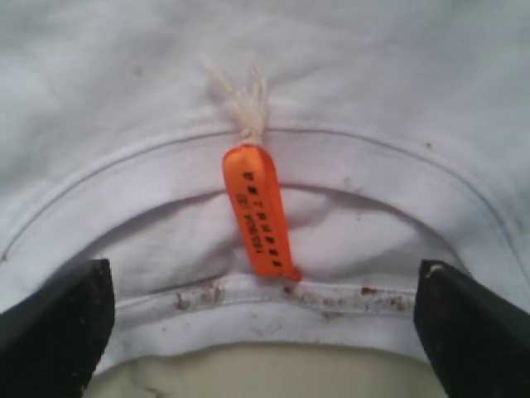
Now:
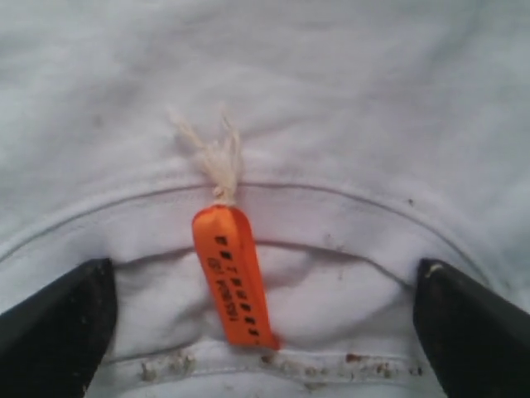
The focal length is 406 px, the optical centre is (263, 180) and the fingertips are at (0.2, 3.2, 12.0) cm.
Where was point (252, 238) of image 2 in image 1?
[276, 180]
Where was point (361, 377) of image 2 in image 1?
[375, 309]
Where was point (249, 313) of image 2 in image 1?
[273, 246]
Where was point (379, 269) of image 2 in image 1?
[396, 211]
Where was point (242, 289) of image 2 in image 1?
[266, 223]
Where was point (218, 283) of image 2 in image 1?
[245, 217]
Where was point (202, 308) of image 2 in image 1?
[231, 245]
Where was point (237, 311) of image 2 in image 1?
[262, 243]
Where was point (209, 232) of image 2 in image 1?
[237, 169]
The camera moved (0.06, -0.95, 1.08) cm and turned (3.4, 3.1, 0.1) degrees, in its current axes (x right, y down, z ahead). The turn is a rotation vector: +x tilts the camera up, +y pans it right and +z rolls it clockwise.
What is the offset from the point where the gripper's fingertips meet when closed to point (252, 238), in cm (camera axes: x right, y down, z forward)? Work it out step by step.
Match in image 1: (276, 180)
Lens distortion: small
Without the rotation = (276, 180) rotated by (-3.4, -3.1, -0.1) degrees = (254, 204)
Parallax in y = 204 - 238 = -34 px
Pixels from centre = 204 - 180 = 24 px
Depth = (focal length * move down - pixels from centre * move ahead) / parallax = (406 * (-0.95) - 24 * 1.08) / (-34) = (-385.7 - 25.92) / (-34) = -411.62 / (-34) = 12.1 cm
Right of the camera = (x - centre x) * depth / focal length = (252 - 263) * 12.1 / 406 = -0.3 cm
Down from the camera = (y - centre y) * depth / focal length = (238 - 180) * 12.1 / 406 = 1.7 cm
From the fingertips = (right, down, depth) - fingertips = (-0.3, 1.7, 12.1) - (0.2, 3.2, 12.0) = (-0.5, -1.5, 0.1) cm
Between the fingers? maybe
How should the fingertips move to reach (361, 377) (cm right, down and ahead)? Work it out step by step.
Match in image 1: (375, 309)
Lens distortion: small
Without the rotation = (375, 309) rotated by (-3.4, -3.1, -0.1) degrees = (354, 334)
Parallax in y = 334 - 377 = -43 px
Pixels from centre = 334 - 180 = 154 px
Depth = (focal length * move down - pixels from centre * move ahead) / parallax = (406 * (-0.95) - 154 * 1.08) / (-43) = (-385.7 - 166.32) / (-43) = -552.02 / (-43) = 12.8 cm
Right of the camera = (x - centre x) * depth / focal length = (361 - 263) * 12.8 / 406 = 3.1 cm
Down from the camera = (y - centre y) * depth / focal length = (377 - 180) * 12.8 / 406 = 6.2 cm
From the fingertips = (right, down, depth) - fingertips = (3.1, 6.2, 12.8) - (0.2, 3.2, 12.0) = (2.9, 3.0, 0.8) cm
Between the fingers? no
